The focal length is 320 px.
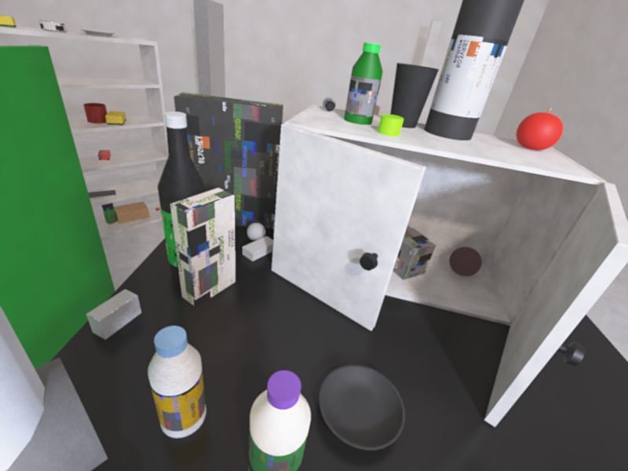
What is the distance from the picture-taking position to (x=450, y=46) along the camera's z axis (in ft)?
1.733

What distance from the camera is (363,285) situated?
525mm

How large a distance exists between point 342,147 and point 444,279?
1.368 ft

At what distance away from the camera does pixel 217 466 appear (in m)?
0.358

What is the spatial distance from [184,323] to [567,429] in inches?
23.31

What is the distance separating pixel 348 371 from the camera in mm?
464

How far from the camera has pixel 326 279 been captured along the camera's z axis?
572 mm

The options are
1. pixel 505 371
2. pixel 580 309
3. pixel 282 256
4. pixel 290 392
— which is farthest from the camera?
pixel 282 256

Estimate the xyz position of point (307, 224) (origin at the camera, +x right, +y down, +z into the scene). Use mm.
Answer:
(-12, -20, 551)

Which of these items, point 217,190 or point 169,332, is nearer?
point 169,332

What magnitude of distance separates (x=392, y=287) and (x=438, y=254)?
205 millimetres

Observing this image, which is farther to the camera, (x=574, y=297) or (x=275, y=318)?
(x=275, y=318)

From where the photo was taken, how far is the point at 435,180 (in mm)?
709

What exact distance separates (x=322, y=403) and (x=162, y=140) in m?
1.732

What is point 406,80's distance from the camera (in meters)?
0.557

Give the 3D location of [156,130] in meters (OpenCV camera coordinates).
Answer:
(-0.870, -0.579, 1.750)

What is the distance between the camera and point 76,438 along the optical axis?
0.184 metres
